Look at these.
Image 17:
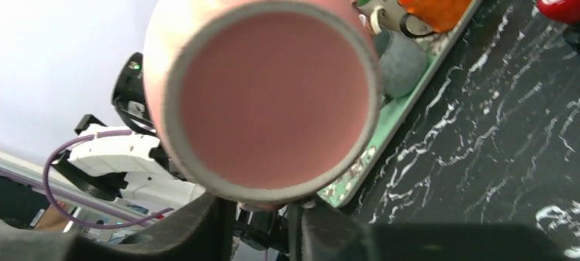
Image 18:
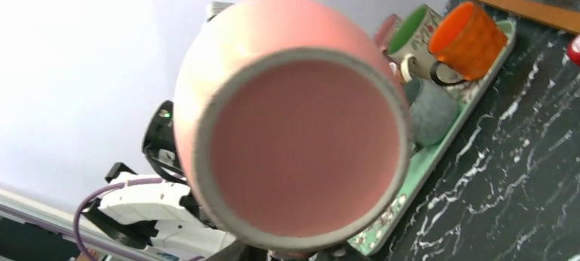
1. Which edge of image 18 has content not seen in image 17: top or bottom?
Top.
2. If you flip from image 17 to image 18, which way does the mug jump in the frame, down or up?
Down.
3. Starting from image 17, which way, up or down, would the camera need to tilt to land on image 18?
Up.
